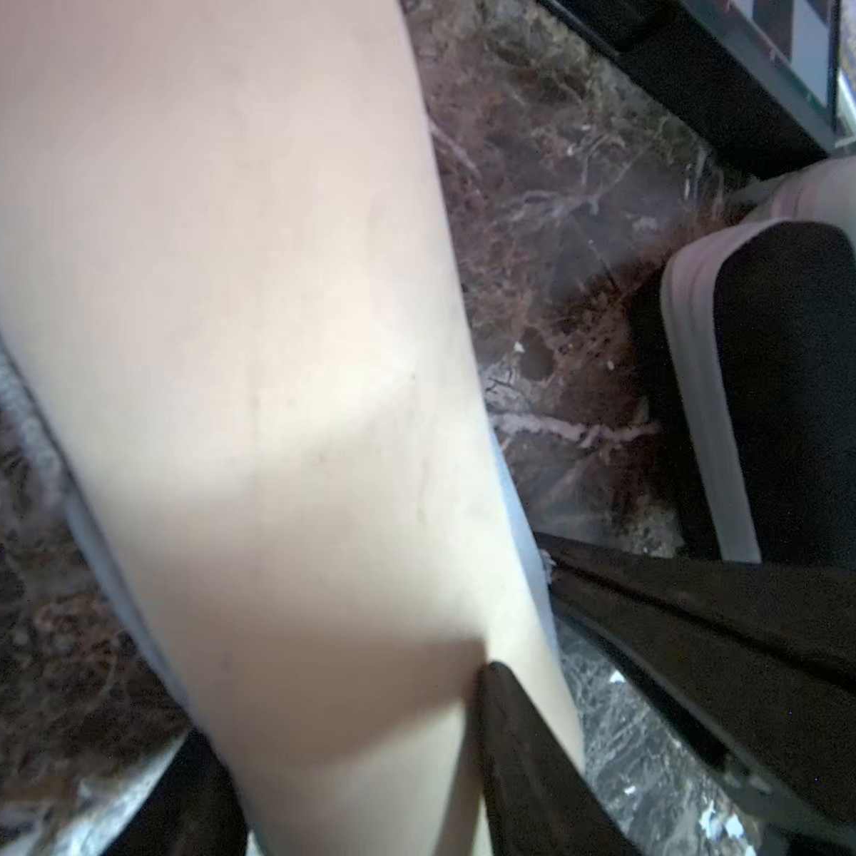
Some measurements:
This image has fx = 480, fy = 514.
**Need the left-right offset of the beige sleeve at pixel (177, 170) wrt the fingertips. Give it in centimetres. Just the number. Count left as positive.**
2.2

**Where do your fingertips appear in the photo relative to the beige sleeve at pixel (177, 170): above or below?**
below

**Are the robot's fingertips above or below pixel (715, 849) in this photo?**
above

